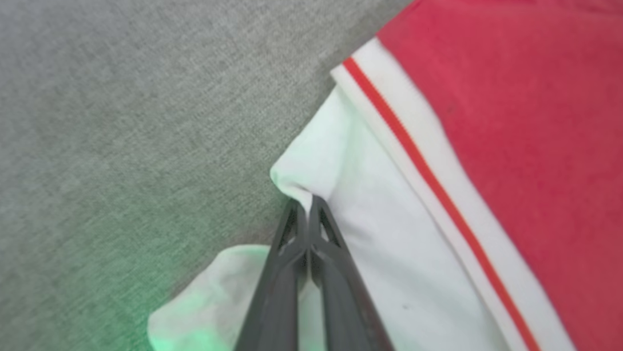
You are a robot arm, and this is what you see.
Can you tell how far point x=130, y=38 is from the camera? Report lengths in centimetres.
9.9 centimetres
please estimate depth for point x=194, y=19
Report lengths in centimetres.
10.3 centimetres
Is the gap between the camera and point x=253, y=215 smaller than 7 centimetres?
No
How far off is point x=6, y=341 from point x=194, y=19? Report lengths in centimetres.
13.0 centimetres
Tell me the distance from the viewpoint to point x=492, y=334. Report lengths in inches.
4.1 inches
